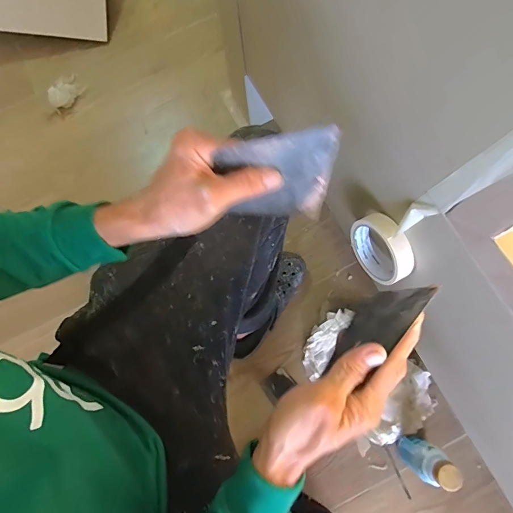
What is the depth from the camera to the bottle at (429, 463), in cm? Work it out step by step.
Edge pixels: (402, 436), (457, 491)
Real size across the view ≈ 13.8 cm
Apparent size = √((457 - 402)² + (491 - 436)²) = 78 px
Focal length ≈ 380 px
Depth = focal length · real size / apparent size = 380 · 13.8 / 78 = 67.2 cm
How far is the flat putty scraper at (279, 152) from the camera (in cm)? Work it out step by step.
Edge pixels: (212, 157), (336, 157)
Real size across the view ≈ 10.8 cm
Apparent size = 336 - 212 = 124 px
Depth = focal length · real size / apparent size = 380 · 10.8 / 124 = 33.1 cm
